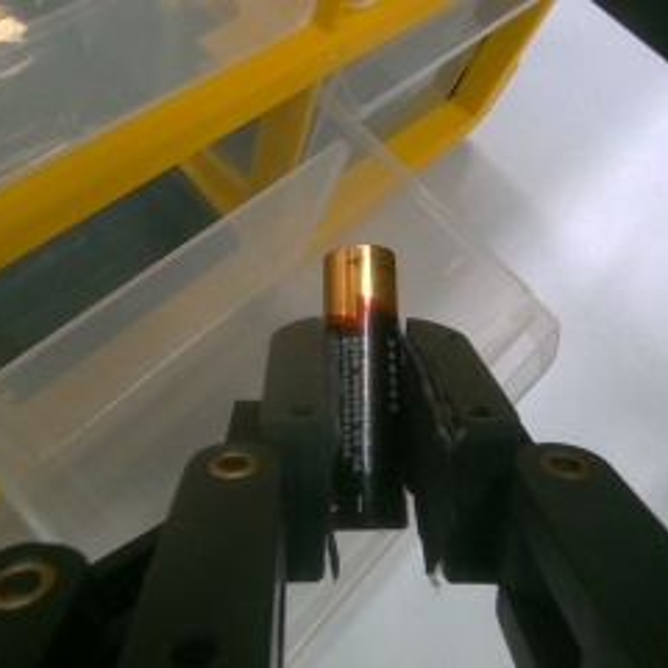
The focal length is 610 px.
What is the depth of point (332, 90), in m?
0.159
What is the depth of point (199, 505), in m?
0.064
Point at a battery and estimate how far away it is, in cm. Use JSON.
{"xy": [360, 318], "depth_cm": 9.0}
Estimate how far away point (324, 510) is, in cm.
7.7
